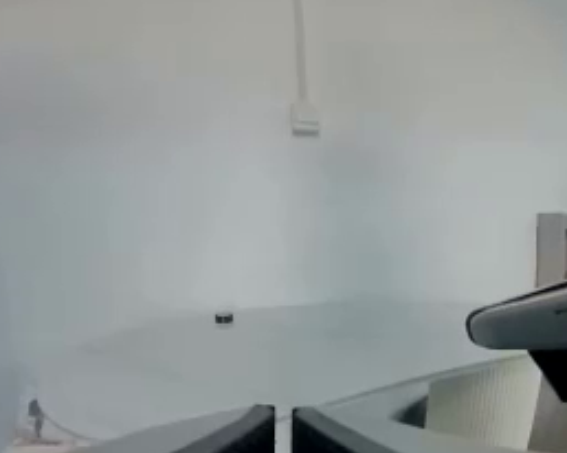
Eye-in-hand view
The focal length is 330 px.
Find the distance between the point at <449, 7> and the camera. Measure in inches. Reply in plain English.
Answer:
From the viewpoint of this photo, the point at <449, 7> is 46.6 inches away.
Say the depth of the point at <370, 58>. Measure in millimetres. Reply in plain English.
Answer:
From where the picture was taken, the point at <370, 58> is about 1091 millimetres away.
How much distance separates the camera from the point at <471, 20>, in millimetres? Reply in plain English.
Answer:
The z-distance from the camera to the point at <471, 20> is 1206 millimetres.
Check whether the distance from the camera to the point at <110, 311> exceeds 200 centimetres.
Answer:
no
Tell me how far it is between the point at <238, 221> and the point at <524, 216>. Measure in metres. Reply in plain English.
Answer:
Between the point at <238, 221> and the point at <524, 216>, the distance is 1.168 metres.
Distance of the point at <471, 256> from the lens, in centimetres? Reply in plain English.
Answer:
In this image, the depth of the point at <471, 256> is roughly 115.3 centimetres.
